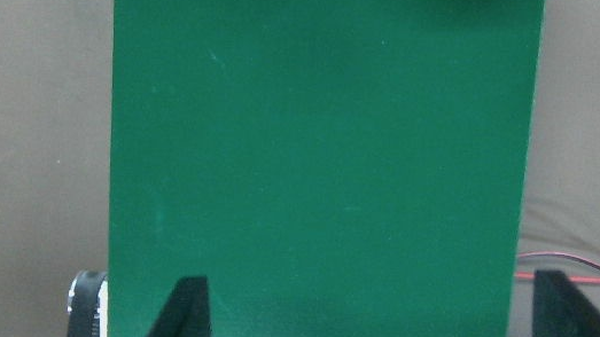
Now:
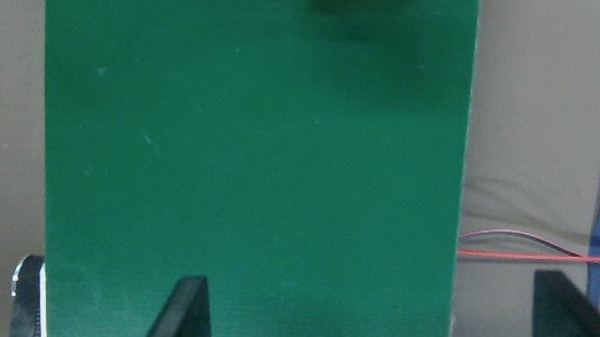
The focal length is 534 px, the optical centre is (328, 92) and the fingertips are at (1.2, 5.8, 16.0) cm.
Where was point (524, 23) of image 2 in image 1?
[577, 44]
